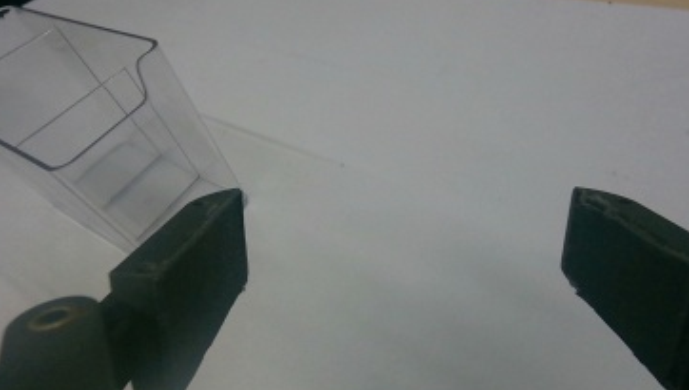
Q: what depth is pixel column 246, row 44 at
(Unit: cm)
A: approximately 35.4 cm
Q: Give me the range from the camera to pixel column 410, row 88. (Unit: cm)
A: approximately 27.5 cm
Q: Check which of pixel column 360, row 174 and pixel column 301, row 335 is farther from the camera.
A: pixel column 360, row 174
